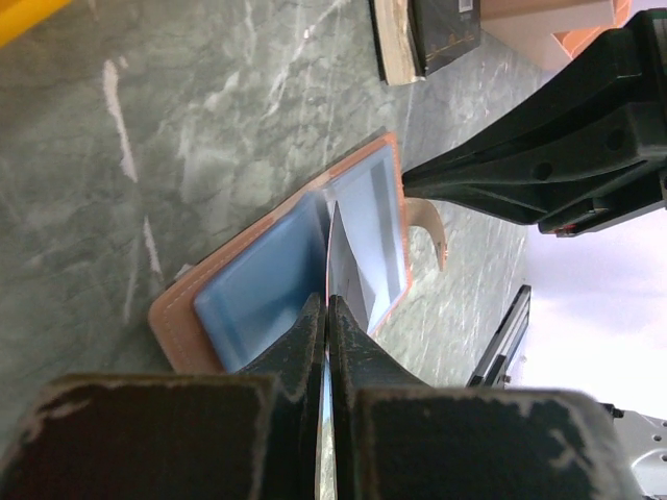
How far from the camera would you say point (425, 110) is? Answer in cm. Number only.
26.2
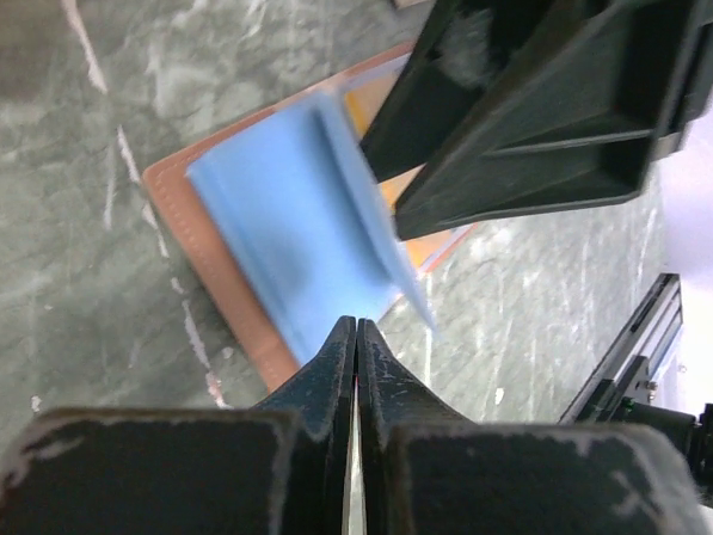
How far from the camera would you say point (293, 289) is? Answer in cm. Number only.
18.2
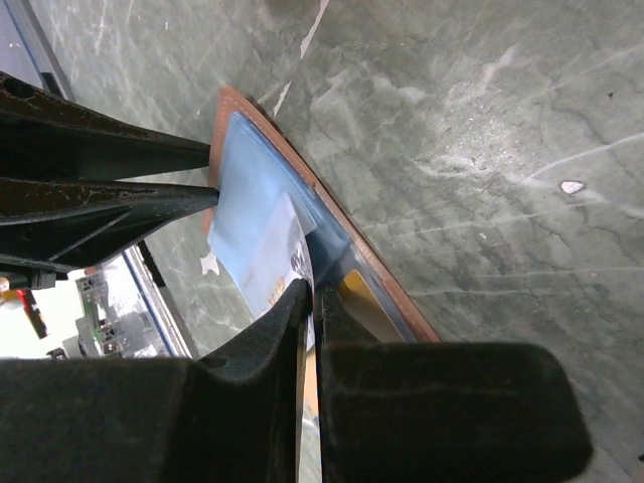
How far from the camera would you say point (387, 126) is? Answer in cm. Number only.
11.5
